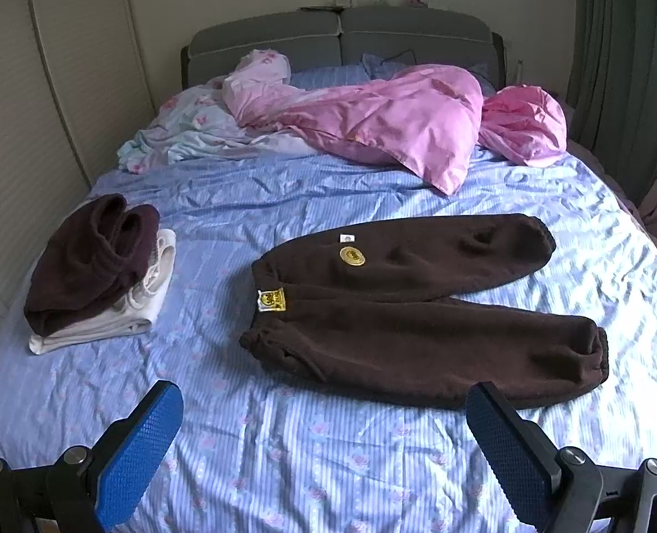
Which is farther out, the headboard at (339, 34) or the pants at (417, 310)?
The headboard.
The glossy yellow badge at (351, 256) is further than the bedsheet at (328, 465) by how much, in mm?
184 millimeters.
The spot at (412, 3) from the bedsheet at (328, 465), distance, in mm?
2272 millimeters.
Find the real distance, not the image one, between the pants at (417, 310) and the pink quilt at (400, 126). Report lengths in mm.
477 millimeters.
